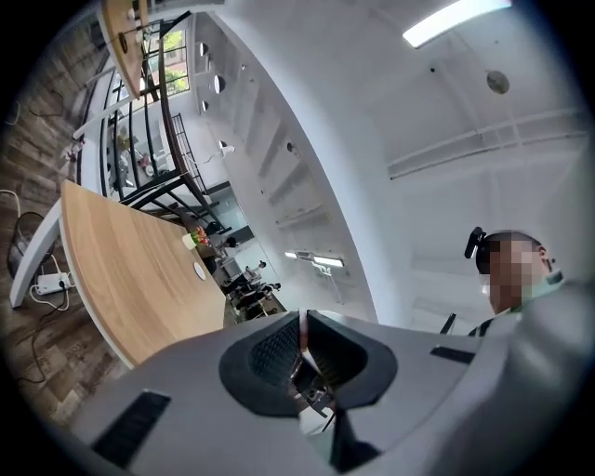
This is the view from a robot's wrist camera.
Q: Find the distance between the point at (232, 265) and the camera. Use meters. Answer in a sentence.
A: It's about 6.22 m away.
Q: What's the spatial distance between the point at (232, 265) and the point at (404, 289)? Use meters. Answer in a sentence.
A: My estimate is 6.54 m.
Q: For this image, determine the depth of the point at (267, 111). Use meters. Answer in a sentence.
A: It's roughly 3.58 m from the lens.
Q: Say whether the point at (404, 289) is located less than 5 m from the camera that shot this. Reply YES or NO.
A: YES
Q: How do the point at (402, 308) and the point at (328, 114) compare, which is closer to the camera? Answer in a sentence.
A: The nearer one is the point at (328, 114).
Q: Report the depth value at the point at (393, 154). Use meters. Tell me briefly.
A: Roughly 1.71 m.
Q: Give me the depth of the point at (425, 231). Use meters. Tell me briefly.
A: About 1.76 m.
